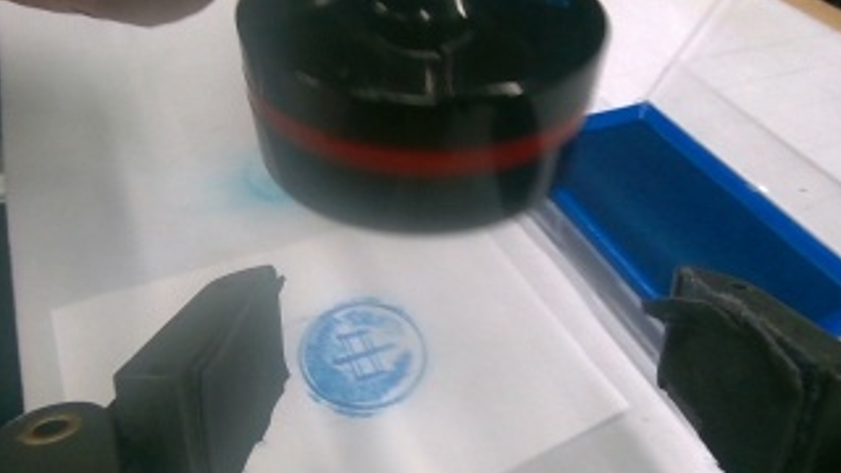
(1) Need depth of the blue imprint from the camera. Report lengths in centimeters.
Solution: 17.8 cm
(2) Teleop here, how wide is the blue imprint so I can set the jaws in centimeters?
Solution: 3.8 cm
